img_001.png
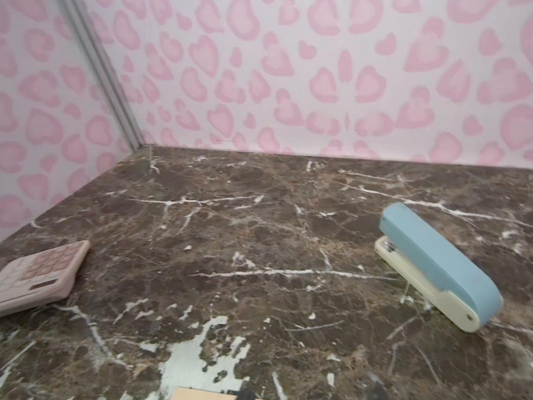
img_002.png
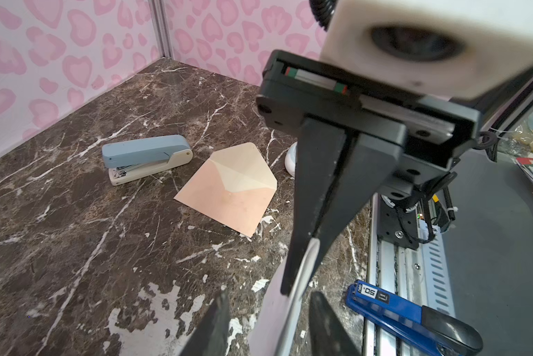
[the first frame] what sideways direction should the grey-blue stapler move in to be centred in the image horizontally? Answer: left
